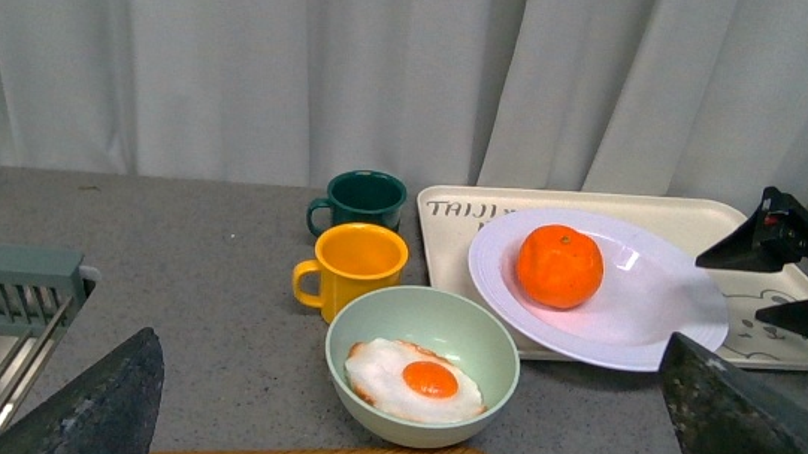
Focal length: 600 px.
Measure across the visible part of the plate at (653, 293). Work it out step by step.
True span ~ 22.4 cm
Edges: (469, 253), (728, 327)
Span in pixels = sqrt((728 - 469)**2 + (327 - 253)**2) = 269 px
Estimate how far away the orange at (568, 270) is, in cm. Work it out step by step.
True span ~ 7.5 cm
Edges: (519, 249), (600, 285)
Span in pixels = sqrt((600 - 519)**2 + (285 - 249)**2) = 89 px
Depth = focal length * true span / span in pixels = 600 * 7.5 / 89 = 50.6 cm
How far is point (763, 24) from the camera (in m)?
0.586
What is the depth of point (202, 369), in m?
0.461
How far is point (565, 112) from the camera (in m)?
0.646
